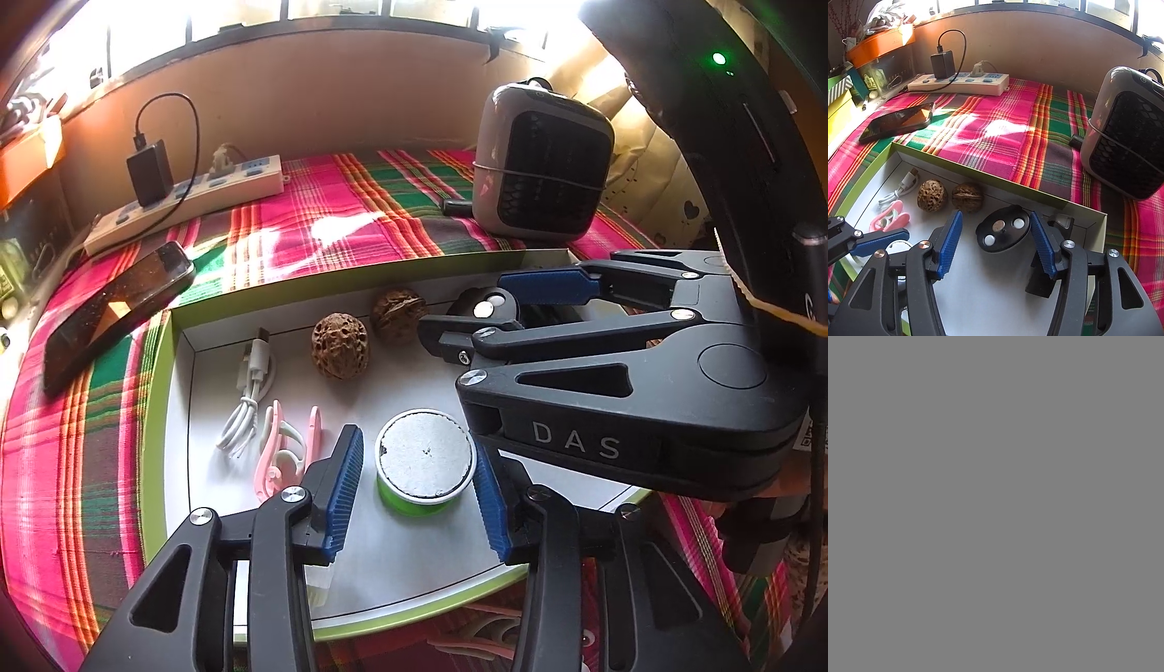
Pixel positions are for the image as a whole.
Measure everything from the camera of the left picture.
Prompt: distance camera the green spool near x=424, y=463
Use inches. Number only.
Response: 3.8

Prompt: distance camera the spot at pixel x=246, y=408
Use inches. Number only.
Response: 5.0

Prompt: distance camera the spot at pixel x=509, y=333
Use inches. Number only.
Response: 3.7

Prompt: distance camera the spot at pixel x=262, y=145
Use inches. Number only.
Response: 13.5

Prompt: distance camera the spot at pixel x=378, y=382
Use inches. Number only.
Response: 6.0

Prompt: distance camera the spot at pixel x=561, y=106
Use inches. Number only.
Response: 6.3

